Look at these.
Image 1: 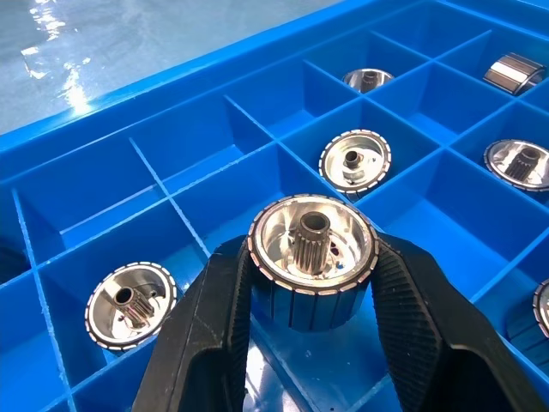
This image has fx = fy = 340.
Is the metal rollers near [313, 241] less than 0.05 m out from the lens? no
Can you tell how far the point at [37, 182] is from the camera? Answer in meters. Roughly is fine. 0.14 m
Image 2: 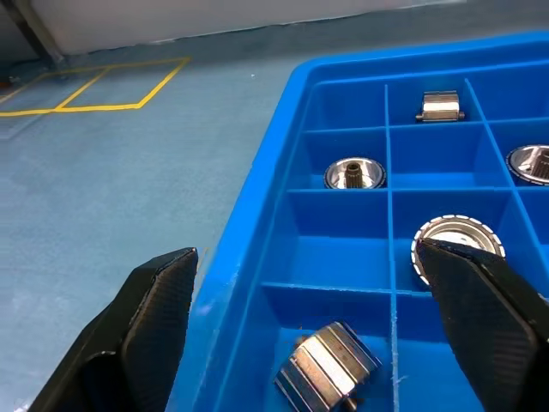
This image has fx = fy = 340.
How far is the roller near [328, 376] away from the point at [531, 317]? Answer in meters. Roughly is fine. 0.08 m
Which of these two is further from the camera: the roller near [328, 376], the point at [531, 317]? the roller near [328, 376]
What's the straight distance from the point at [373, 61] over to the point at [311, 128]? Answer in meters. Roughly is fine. 0.06 m
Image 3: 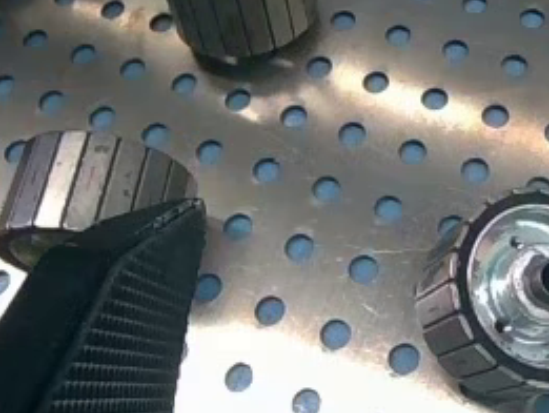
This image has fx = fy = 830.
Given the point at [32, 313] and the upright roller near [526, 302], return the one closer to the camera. the point at [32, 313]
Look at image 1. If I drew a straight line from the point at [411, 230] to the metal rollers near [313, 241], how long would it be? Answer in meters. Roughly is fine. 0.10 m
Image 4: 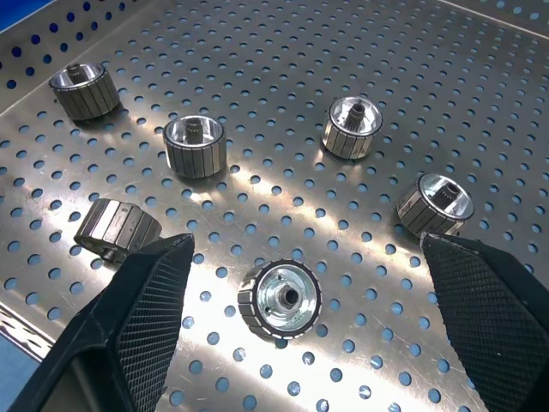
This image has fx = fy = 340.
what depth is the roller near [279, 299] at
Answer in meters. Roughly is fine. 0.16 m
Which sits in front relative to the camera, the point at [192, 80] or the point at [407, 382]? the point at [407, 382]
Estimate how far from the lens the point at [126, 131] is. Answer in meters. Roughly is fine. 0.24 m
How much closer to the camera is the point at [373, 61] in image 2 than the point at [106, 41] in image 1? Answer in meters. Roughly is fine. 0.13 m
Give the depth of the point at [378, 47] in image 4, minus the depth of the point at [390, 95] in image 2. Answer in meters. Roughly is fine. 0.08 m
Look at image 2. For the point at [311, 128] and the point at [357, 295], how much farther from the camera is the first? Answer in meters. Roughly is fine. 0.09 m
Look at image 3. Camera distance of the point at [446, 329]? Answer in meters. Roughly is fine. 0.16 m
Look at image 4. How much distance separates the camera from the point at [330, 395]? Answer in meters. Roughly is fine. 0.17 m
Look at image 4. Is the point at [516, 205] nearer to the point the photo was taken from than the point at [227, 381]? no
